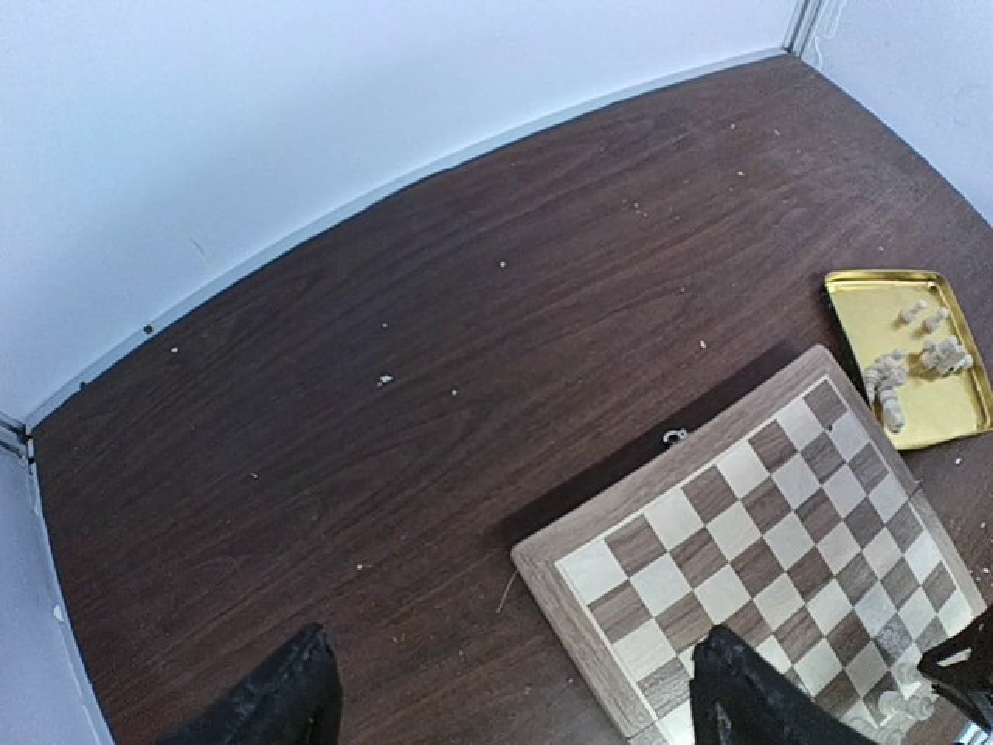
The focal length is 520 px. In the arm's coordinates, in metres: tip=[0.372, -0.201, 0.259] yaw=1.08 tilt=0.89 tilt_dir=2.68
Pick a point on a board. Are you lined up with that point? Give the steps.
Board: pixel (784, 526)
Spot straight below the gripper: (528, 639)
Gap right in the picture ≈ 0.174 m
Gap up in the picture ≈ 0.063 m
Picture right, in the arm's axes = (cos(yaw), sin(yaw)) = (cos(1.08), sin(1.08)) = (0.471, 0.882)
Picture up, in the arm's axes = (-sin(yaw), cos(yaw)) = (-0.882, 0.471)
Move = gap right × picture right + gap up × picture up = 0.174 × (0.471, 0.882) + 0.063 × (-0.882, 0.471) = (0.026, 0.183) m
Target = tip + move = (0.372, -0.201) + (0.026, 0.183) = (0.398, -0.018) m
Length of the move = √(0.026² + 0.183²) = 0.185 m
Lined up (within 0.02 m)? 0.185 ≥ 0.02, so no
